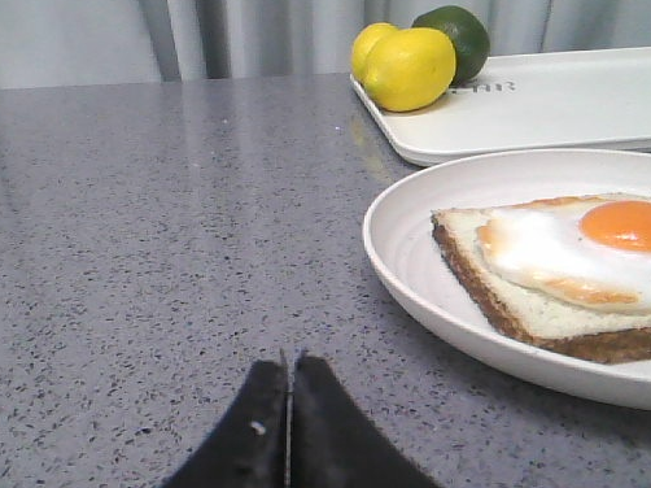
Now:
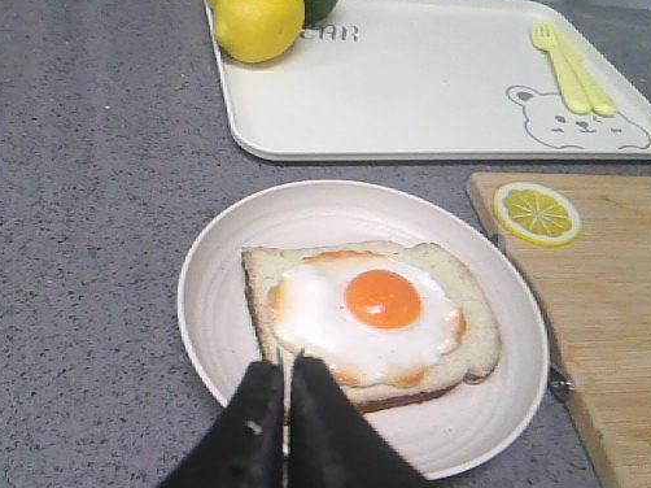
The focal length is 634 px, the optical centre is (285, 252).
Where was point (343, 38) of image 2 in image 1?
[498, 89]
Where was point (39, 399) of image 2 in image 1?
[209, 357]
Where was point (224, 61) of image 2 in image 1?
[378, 114]
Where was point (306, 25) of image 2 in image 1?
[457, 88]
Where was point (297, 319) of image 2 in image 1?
[522, 250]
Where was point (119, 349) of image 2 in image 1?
[299, 314]
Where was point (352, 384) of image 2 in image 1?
[625, 304]
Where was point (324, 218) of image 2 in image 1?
[524, 195]
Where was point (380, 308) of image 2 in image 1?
[636, 235]
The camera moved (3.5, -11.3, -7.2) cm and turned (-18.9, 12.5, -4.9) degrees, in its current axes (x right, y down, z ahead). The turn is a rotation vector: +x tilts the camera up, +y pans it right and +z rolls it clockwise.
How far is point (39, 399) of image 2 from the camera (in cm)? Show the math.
Same point in image 1: (209, 357)
Lens distortion: small
With the camera's turn undone = (209, 357) rotated by (18.9, -12.5, 4.9) degrees = (61, 132)
Parallax in y = 132 − 399 = -267 px
Pixels from centre = 132 − 252 = -120 px
Depth = (focal length × move down − pixels from centre × move ahead) / parallax = (634 × (-11.3) − (-120) × (-7.2)) / (-267) = (-7164.2 − 864) / (-267) = -8028.2 / (-267) = 30.1 cm
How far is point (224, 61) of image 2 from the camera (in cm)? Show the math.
Same point in image 1: (378, 114)
Lens distortion: small
With the camera's turn undone = (378, 114) rotated by (18.9, -12.5, 4.9) degrees = (264, -125)
Parallax in y = -125 − 61 = -186 px
Pixels from centre = -125 − 252 = -377 px
Depth = (focal length × move down − pixels from centre × move ahead) / parallax = (634 × (-11.3) − (-377) × (-7.2)) / (-186) = (-7164.2 − 2714.4) / (-186) = -9878.6 / (-186) = 53.1 cm
